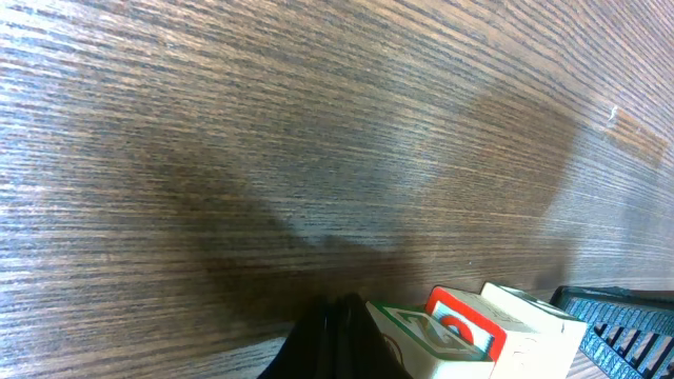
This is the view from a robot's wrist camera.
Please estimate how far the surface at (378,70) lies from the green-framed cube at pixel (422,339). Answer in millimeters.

74 millimeters

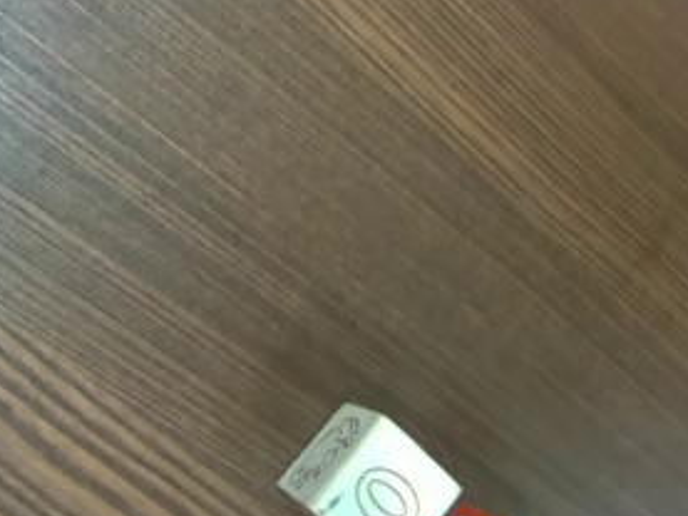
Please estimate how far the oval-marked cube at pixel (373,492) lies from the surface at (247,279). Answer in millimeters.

66 millimeters

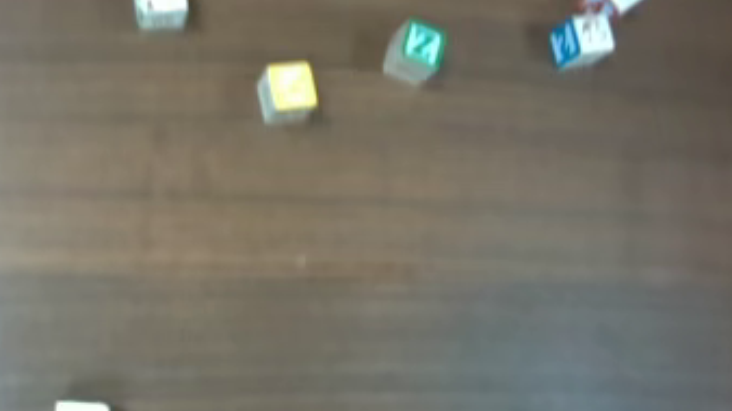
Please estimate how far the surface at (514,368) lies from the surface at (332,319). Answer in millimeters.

140 millimeters

